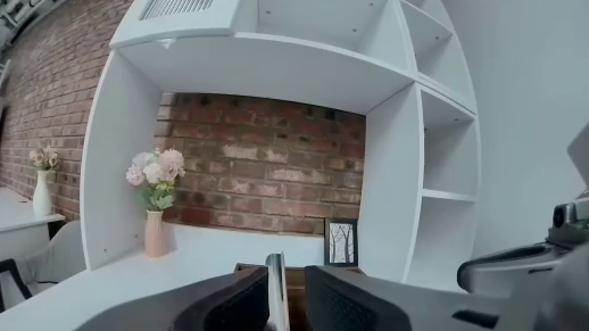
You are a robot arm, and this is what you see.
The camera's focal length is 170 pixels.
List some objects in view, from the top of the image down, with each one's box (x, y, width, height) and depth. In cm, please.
- pink flower bouquet: [125, 149, 60, 63], 32.3 cm
- pink flower vase: [144, 210, 22, 48], 39.8 cm

